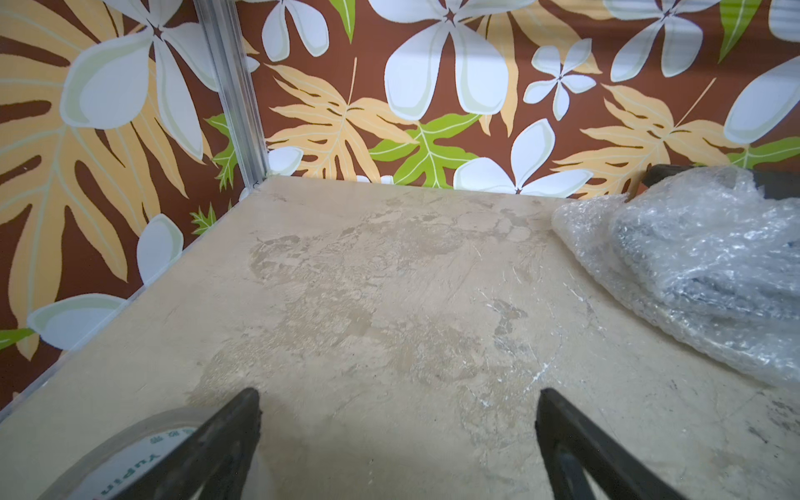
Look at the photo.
Which way must you shift to be aligned with the bubble wrap near (693, 252): left or right?
Measured against the claw, the bubble wrap near (693, 252) lies right.
how much further does the gripper need to advance to be level with the bubble wrap near (693, 252)
The forward distance from the fingertips along the tool axis to the bubble wrap near (693, 252) is 13.8 centimeters.
